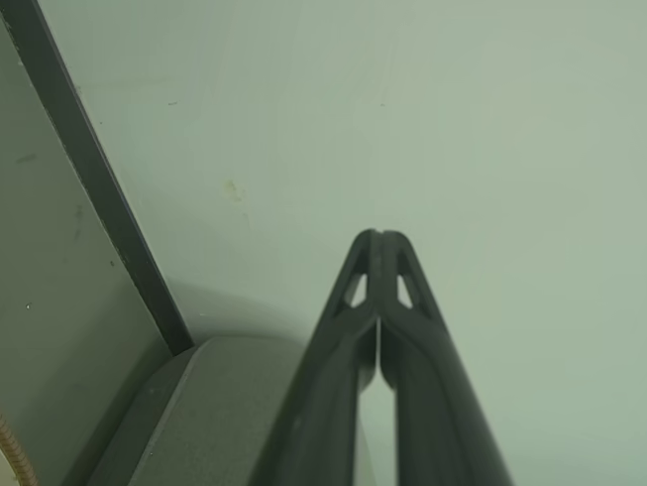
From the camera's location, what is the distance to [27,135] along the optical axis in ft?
2.020

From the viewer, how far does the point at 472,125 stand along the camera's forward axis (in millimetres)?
553

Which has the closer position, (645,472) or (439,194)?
(439,194)

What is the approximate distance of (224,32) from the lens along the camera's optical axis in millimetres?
543

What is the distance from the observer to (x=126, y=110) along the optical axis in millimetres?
622

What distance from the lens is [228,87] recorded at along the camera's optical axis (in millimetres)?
580

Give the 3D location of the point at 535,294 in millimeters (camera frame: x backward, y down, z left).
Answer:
(-674, 76, -311)

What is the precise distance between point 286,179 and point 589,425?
679mm

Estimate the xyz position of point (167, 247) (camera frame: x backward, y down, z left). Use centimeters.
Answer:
(-74.1, 0.7, 22.8)

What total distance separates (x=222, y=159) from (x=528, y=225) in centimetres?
41.3

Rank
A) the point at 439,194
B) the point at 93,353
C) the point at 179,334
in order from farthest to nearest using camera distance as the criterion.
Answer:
the point at 179,334 > the point at 93,353 > the point at 439,194

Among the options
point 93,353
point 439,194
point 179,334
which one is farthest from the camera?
point 179,334

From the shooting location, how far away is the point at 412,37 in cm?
51.0

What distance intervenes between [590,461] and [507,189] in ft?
1.979

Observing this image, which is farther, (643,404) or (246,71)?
(643,404)

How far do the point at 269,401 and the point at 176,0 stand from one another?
533mm

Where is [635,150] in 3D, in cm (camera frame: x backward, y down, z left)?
(-52.6, -11.0, -37.1)

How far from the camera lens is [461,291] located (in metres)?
0.694

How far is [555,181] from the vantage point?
0.572 meters

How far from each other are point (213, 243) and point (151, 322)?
0.712ft

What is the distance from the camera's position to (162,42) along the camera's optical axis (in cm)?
56.3

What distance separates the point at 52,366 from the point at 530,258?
64.8 centimetres
